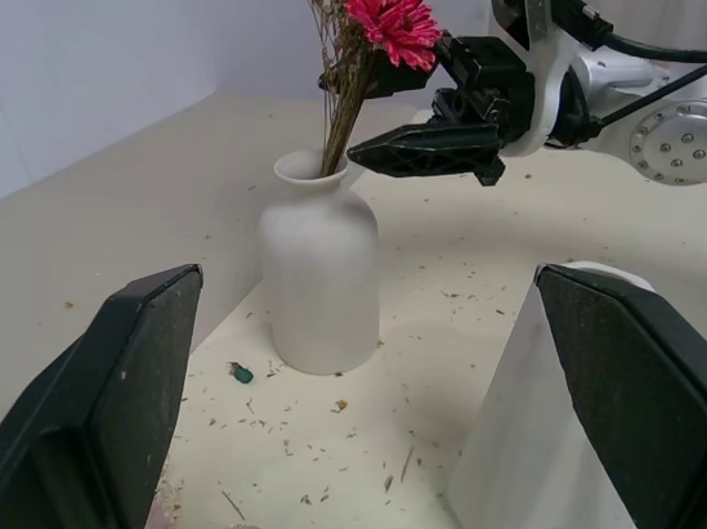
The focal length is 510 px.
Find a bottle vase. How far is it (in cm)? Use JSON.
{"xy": [320, 260], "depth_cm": 29.6}
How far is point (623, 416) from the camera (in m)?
0.074
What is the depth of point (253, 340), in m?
0.381
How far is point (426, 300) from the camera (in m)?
0.404
